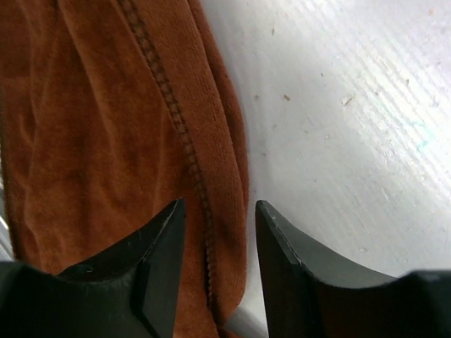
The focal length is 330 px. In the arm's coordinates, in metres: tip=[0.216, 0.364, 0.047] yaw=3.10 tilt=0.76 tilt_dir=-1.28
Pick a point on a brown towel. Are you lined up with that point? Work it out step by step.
Brown towel: pixel (120, 119)
Where the gripper would land if it went straight down: (229, 199)
Gap right in the image ≈ -0.069 m
Gap up in the image ≈ 0.038 m
Image right, in the arm's axes = (cos(yaw), sin(yaw)) = (cos(3.10), sin(3.10)) = (-0.999, 0.042)
Image up, in the arm's axes = (-sin(yaw), cos(yaw)) = (-0.042, -0.999)
Move = gap right * image right + gap up * image up = -0.069 * (-0.999, 0.042) + 0.038 * (-0.042, -0.999) = (0.067, -0.041) m
Target = tip + move = (0.216, 0.364) + (0.067, -0.041) = (0.283, 0.323) m
Distance to move = sqrt(0.067^2 + (-0.041)^2) = 0.079 m
Lined up (within 0.02 m)? 0.079 >= 0.02, so no
